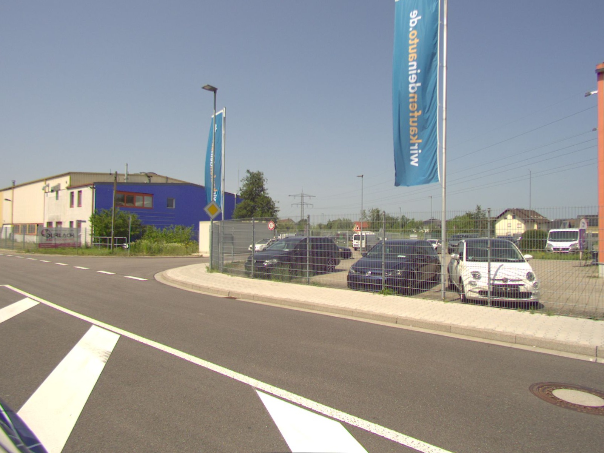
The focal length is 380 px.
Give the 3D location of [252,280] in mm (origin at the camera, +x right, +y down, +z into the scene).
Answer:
(-1649, 1734, 12534)

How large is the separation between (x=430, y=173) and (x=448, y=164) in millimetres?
460

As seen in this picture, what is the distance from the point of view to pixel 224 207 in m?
18.8

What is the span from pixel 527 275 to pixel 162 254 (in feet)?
94.1

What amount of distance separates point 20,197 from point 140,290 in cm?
5671

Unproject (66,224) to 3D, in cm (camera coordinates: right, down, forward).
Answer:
(-2631, -19, 4213)

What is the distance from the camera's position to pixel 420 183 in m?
9.49

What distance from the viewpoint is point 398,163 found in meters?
9.54

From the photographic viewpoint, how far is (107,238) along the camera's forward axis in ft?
118

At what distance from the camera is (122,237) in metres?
37.1

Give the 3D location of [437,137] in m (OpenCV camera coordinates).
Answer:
(3.33, -2.13, 9.25)

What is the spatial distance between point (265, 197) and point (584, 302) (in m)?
41.5

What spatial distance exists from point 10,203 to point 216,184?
56856 millimetres

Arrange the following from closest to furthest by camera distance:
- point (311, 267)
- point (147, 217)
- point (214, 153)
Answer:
point (311, 267), point (214, 153), point (147, 217)

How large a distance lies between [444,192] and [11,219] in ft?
224

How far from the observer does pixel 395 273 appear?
9548 millimetres

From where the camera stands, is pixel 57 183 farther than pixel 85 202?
Yes

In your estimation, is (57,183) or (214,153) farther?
(57,183)

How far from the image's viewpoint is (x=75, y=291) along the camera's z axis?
10462mm

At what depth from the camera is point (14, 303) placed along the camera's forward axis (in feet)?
27.2

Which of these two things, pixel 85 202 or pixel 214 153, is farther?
pixel 85 202

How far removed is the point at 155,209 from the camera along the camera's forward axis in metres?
42.3

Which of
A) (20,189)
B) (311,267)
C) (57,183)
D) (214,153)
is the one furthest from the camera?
(20,189)
